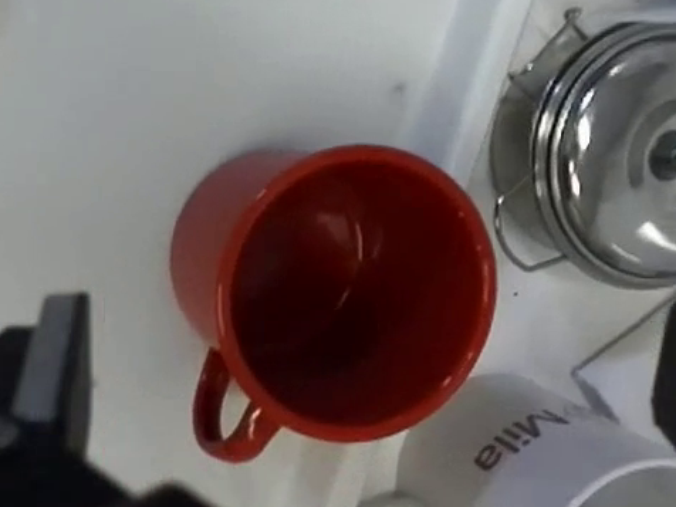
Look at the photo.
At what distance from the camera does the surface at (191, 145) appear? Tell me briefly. The z-distance from the camera to the surface at (191, 145) is 14.6 inches.
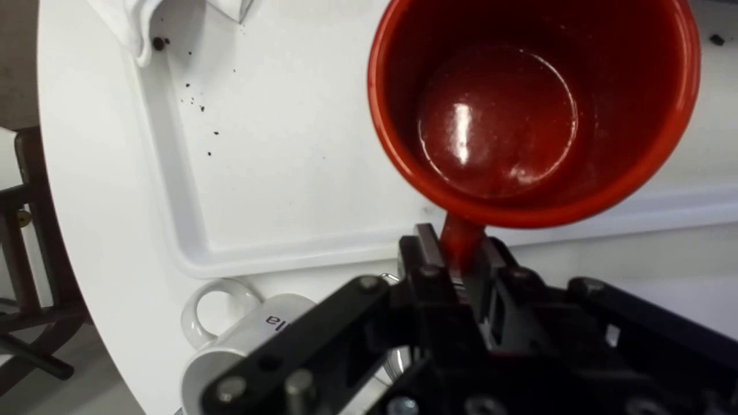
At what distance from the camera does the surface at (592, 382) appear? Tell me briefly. The z-distance from the camera to the surface at (592, 382) is 3.1 inches.
